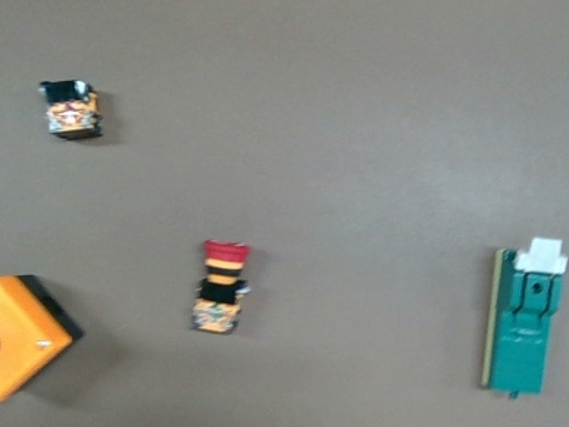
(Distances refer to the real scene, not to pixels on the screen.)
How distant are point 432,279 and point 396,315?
0.046 meters

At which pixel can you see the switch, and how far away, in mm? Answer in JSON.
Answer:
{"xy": [524, 321], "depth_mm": 452}

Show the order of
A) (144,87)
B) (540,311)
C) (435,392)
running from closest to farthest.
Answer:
(540,311) < (435,392) < (144,87)

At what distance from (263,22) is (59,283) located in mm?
285

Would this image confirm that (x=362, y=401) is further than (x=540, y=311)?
Yes

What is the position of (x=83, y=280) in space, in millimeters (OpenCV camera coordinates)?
(-173, 59, 505)

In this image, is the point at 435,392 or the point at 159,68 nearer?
the point at 435,392

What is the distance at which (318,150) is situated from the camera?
501 mm

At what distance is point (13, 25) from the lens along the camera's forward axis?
0.522m

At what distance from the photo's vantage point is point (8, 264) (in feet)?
1.672

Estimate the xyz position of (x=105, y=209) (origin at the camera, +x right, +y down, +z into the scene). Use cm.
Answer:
(-15.3, -0.2, 50.8)

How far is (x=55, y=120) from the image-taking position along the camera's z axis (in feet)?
1.599

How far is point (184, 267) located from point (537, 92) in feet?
1.129

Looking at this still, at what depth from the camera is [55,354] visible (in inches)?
17.92

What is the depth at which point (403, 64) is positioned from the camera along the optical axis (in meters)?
0.501

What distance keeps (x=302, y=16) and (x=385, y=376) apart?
1.049 feet

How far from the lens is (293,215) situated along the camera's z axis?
0.498 metres

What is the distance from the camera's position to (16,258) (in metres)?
0.510
